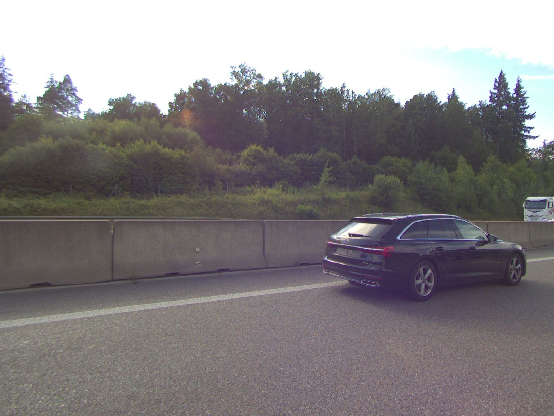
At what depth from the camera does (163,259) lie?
7514 millimetres

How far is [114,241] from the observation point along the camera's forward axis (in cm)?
704

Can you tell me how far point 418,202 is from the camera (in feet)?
151

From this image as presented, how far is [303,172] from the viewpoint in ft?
158

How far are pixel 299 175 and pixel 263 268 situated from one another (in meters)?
40.3

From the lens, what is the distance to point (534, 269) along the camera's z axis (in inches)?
346

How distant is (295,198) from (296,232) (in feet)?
91.2

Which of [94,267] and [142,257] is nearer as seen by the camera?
[94,267]

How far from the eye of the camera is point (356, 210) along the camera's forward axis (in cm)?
3944

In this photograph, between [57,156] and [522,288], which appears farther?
[57,156]

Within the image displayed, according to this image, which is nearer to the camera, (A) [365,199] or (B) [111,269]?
(B) [111,269]

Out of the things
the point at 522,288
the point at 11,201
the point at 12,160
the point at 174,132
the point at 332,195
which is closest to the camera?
the point at 522,288

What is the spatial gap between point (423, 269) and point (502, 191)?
6431 cm

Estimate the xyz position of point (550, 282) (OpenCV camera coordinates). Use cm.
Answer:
(596, 155, 734)

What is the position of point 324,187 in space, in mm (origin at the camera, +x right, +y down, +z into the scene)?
(6212, -2576, 44420)

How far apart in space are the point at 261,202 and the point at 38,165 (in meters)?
19.6

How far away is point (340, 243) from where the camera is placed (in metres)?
5.95

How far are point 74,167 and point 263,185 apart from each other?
760 inches

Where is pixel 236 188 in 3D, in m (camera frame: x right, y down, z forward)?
(-4.66, -2.17, 39.11)

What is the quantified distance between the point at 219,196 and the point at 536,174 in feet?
254

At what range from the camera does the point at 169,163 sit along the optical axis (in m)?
37.5

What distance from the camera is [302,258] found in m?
9.27

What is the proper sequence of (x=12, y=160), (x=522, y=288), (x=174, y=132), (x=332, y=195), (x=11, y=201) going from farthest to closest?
(x=174, y=132) > (x=332, y=195) > (x=12, y=160) > (x=11, y=201) > (x=522, y=288)
